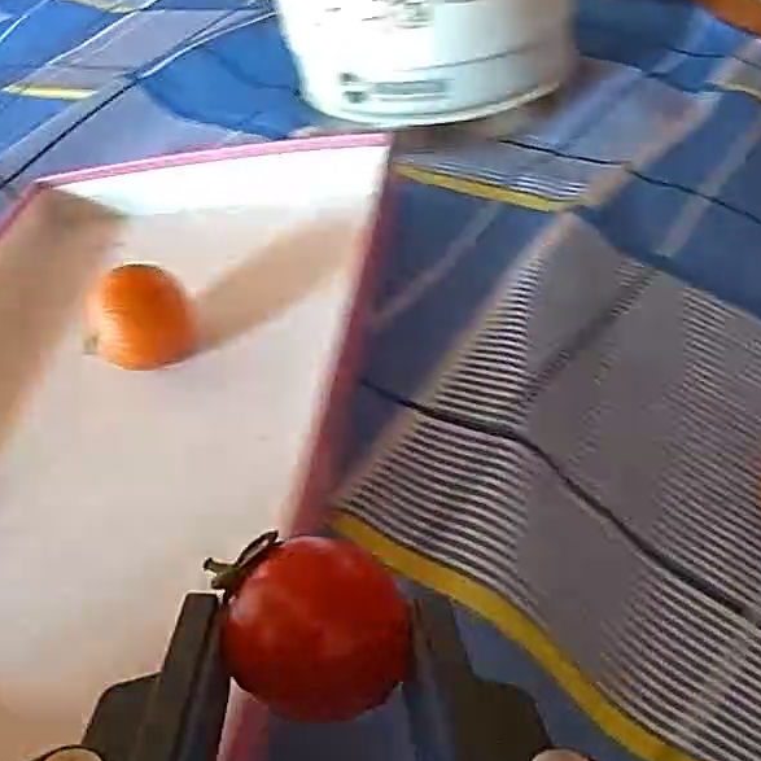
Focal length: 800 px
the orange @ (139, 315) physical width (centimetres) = 3.8
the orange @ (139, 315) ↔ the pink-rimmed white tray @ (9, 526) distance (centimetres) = 8.8
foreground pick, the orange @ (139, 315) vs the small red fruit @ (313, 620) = small red fruit
